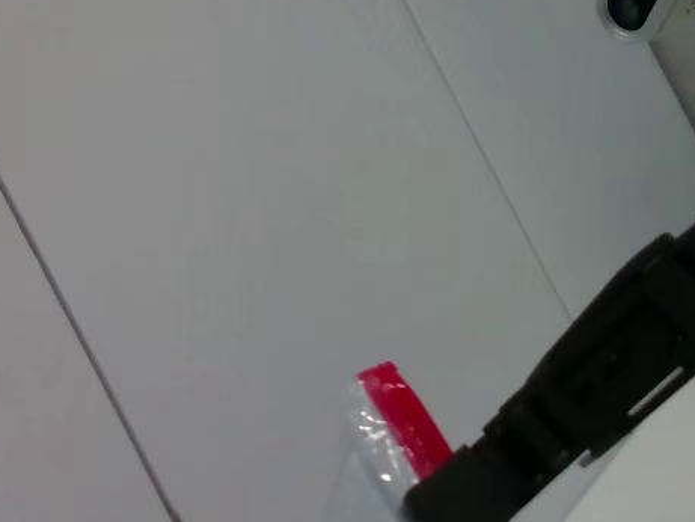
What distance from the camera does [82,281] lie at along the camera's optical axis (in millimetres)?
423

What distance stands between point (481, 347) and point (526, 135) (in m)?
0.17

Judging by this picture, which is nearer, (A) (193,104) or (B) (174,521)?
(B) (174,521)

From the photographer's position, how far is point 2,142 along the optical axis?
0.42m

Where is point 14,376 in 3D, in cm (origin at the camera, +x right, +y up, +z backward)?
(-14.0, -4.8, -39.3)

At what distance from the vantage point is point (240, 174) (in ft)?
1.63

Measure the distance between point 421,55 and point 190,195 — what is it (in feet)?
0.71

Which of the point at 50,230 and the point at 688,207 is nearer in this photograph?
the point at 50,230

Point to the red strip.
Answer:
[395,414]

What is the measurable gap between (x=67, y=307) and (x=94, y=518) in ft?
0.30

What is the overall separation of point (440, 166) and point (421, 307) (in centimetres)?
10.0

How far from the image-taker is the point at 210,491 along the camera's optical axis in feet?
1.44

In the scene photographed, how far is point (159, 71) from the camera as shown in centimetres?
48.0

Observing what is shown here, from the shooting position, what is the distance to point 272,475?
460 mm

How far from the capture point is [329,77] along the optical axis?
0.56 m

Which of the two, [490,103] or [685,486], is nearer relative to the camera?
[685,486]

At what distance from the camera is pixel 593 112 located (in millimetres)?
708

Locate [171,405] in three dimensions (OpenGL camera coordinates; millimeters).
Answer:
(-83, -68, -436)
